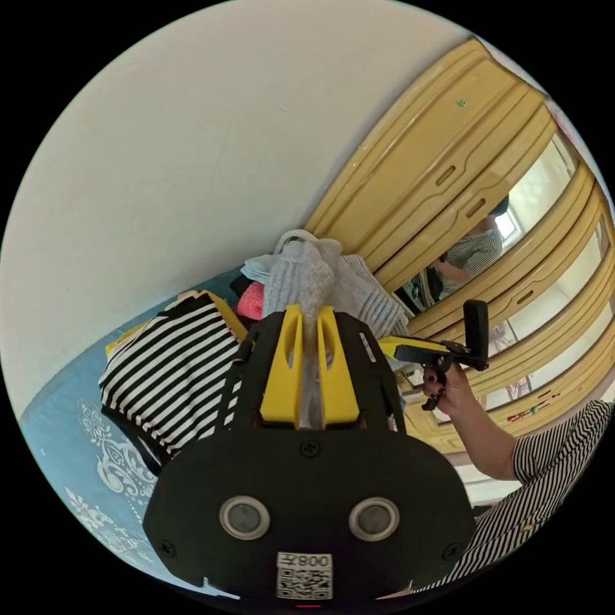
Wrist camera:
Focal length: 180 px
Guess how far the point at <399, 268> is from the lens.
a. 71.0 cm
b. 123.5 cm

a.

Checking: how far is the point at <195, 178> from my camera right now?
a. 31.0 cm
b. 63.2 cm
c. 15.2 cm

a.

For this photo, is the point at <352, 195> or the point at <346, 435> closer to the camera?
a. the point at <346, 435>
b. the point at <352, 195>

a.

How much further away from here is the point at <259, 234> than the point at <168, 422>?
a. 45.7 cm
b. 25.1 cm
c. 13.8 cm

a.

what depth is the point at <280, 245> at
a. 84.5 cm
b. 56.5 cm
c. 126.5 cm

a.

